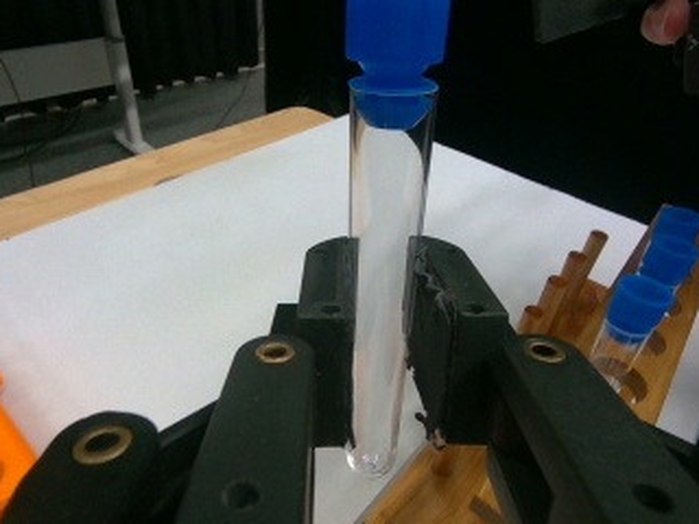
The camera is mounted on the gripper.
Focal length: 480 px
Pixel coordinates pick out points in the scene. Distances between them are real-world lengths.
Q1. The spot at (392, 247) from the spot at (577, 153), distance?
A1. ~912mm

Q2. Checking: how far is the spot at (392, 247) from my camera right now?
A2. ~76mm

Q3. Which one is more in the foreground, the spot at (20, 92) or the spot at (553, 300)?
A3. the spot at (553, 300)

